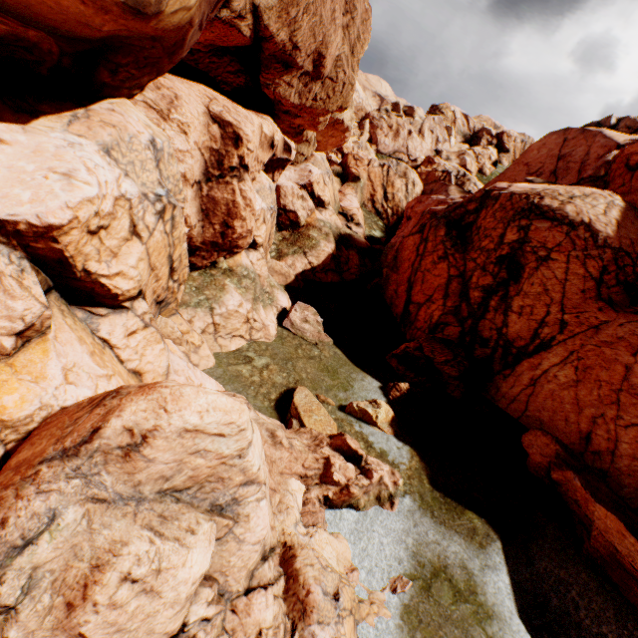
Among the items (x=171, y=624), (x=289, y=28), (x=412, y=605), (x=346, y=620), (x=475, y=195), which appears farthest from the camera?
(x=475, y=195)

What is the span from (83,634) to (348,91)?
91.2ft

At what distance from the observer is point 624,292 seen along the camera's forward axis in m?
16.4

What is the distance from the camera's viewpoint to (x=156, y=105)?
11555 millimetres

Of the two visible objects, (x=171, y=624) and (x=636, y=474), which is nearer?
(x=171, y=624)

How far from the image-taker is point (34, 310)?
23.1ft

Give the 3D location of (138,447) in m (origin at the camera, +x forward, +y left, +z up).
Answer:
(5.63, 3.19, -2.26)

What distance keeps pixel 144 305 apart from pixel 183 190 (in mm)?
5566

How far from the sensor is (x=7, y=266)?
6.68 metres

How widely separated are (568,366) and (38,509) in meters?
20.8

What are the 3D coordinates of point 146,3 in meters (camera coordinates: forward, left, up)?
(6.31, 3.42, 6.24)

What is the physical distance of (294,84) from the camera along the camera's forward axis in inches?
756

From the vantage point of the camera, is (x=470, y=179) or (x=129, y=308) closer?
(x=129, y=308)

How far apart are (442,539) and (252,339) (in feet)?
42.2

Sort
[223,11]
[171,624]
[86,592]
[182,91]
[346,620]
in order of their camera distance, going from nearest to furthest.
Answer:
[86,592] < [171,624] < [346,620] < [182,91] < [223,11]

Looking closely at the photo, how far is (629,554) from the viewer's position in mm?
10117

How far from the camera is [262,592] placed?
7.09 metres

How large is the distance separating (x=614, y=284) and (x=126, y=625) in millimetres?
22366

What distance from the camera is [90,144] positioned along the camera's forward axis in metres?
8.32

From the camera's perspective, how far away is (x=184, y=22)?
8055 millimetres

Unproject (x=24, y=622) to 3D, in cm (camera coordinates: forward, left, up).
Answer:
(460, 425, -438)

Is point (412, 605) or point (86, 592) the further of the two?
point (412, 605)

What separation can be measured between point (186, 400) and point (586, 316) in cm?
1951
